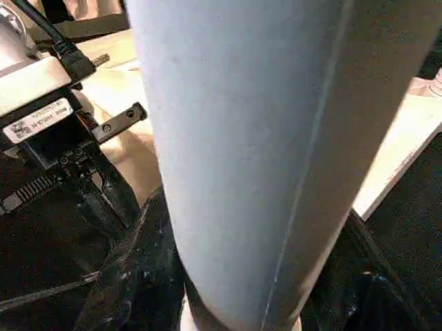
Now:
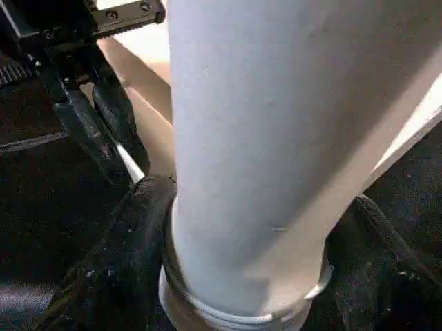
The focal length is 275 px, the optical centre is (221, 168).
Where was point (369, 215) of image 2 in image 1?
on the gripper
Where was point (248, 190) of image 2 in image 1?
out of view
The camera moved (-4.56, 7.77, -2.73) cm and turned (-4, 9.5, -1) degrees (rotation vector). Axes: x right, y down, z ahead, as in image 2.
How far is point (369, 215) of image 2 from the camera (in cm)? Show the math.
Match in image 1: it moves with the camera, so can't triangulate
Depth ~ 7.5 cm
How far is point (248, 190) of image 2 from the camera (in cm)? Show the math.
Match in image 1: out of view, so can't triangulate
Depth ~ 5.4 cm
